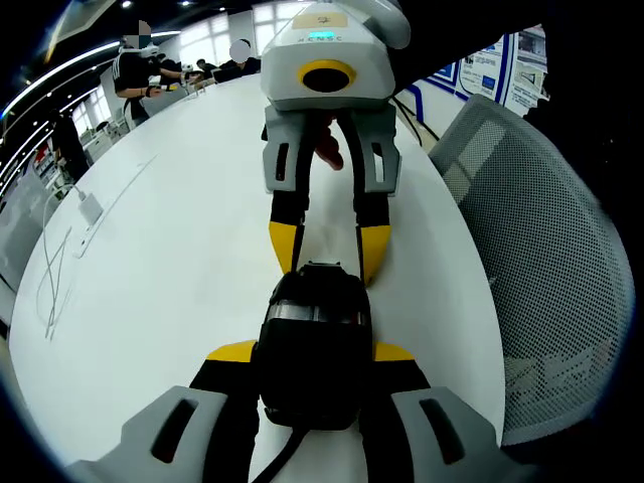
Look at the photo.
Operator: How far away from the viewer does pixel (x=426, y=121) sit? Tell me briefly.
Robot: The camera sees pixel (x=426, y=121) at a depth of 218.5 centimeters.
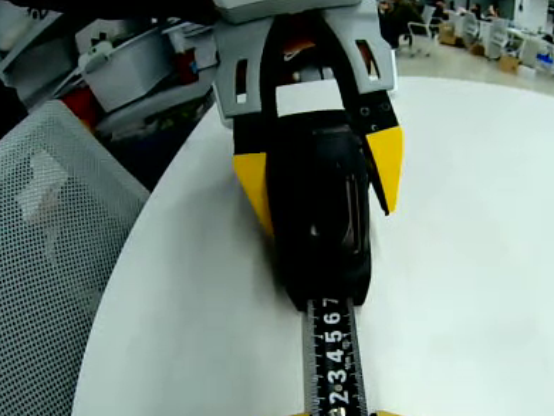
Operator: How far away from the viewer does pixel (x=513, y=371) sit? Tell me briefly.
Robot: The camera sees pixel (x=513, y=371) at a depth of 9.3 centimeters.
